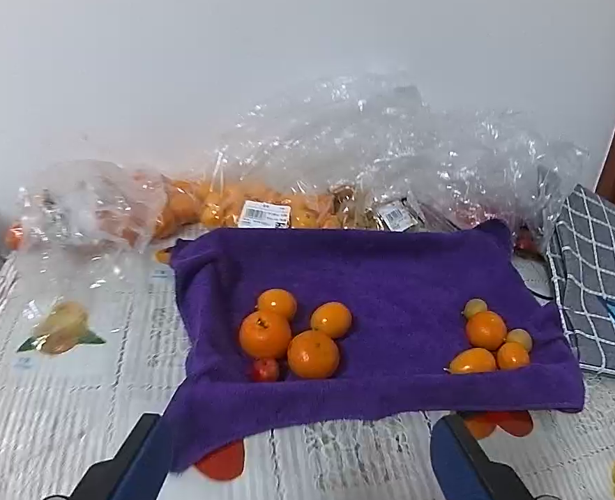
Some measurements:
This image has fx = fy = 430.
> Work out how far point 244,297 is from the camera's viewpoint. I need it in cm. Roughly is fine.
Approximately 41 centimetres
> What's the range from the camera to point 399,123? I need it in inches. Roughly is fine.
Approximately 21 inches
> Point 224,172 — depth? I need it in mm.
Approximately 513 millimetres
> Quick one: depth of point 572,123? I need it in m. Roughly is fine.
Approximately 0.62 metres
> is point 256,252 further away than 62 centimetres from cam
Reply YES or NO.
NO
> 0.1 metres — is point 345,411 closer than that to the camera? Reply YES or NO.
NO
